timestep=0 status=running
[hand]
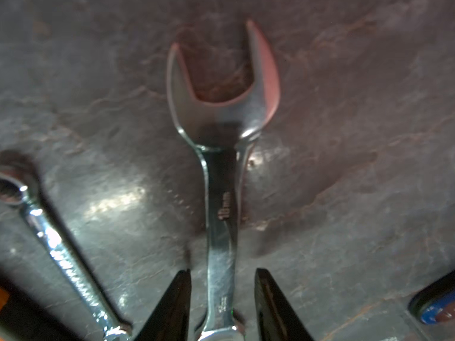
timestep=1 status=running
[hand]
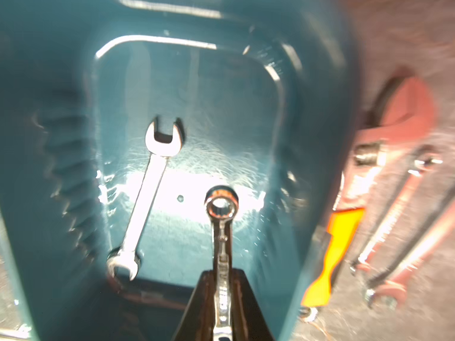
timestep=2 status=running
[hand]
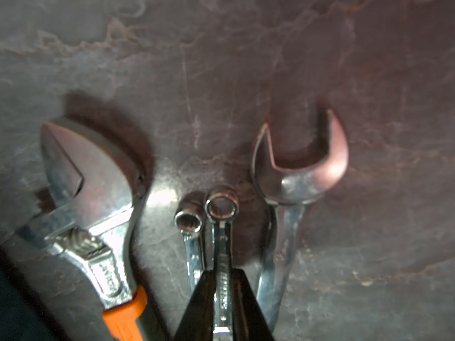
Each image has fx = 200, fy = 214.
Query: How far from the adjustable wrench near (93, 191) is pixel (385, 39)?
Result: 4.2 inches.
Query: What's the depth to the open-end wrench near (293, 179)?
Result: 3.1 inches.
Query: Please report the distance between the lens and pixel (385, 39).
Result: 2.5 inches.
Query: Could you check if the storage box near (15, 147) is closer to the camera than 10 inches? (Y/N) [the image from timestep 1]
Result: Y.
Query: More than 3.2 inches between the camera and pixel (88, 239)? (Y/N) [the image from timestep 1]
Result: Y.
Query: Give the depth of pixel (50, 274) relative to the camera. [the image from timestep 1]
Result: 5.4 inches.
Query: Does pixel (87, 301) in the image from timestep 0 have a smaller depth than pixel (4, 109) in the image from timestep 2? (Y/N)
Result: N.
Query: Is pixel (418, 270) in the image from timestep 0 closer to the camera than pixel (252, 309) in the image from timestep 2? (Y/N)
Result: N.
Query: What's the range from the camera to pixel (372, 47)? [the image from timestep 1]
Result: 5.0 inches.
